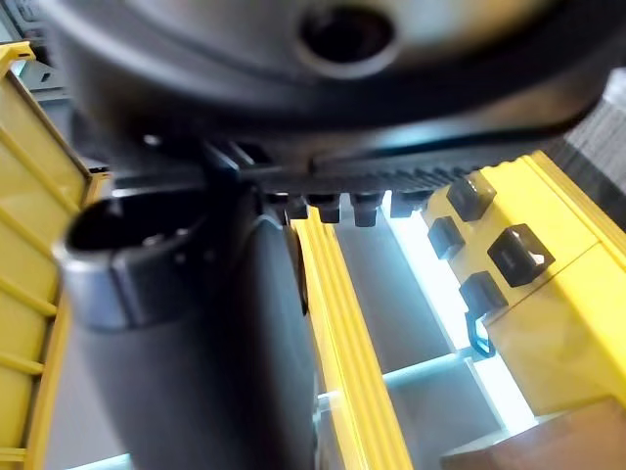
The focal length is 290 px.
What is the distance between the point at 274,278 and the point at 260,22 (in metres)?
0.044

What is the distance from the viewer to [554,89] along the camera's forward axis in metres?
0.047

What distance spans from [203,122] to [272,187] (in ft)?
0.062

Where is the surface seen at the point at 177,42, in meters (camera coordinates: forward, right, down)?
(0.042, -0.020, -0.028)

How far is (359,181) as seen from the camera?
0.065 metres

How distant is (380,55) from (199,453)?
77 millimetres

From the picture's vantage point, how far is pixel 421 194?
0.316 feet

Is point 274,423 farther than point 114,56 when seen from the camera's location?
Yes

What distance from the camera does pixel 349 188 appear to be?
0.068 m

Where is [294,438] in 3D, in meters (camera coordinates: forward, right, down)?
(0.069, -0.005, 0.046)

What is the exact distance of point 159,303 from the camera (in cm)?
4.7

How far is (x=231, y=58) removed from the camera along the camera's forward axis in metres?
0.044

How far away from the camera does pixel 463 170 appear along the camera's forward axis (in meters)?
0.065

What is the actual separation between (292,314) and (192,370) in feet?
0.083

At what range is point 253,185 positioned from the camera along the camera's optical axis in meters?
0.061

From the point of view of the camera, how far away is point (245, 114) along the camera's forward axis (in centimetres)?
4.8

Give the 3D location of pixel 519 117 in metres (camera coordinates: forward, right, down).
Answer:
(0.050, 0.034, -0.021)
